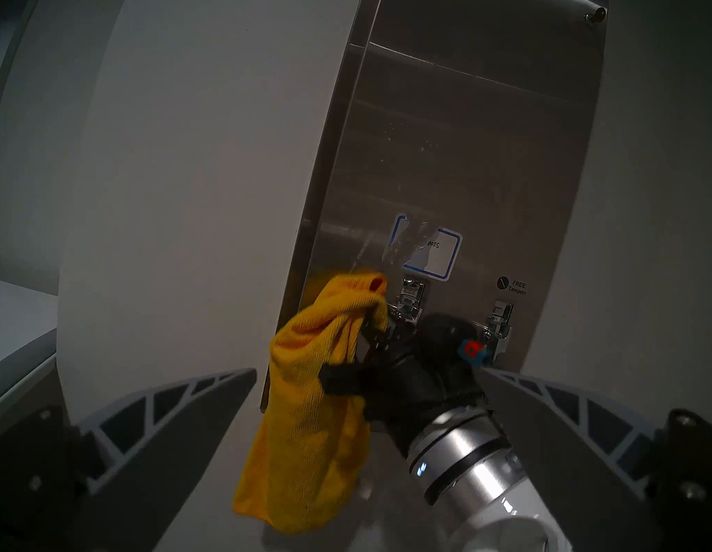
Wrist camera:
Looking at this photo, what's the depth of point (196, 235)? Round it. Maybe 39 cm.
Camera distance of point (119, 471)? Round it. The camera is 5 cm from point (119, 471).
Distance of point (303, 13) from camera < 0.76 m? yep
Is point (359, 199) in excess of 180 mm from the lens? yep
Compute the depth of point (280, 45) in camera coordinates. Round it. Maybe 36 cm.
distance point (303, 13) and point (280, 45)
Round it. I'd say 5 cm.
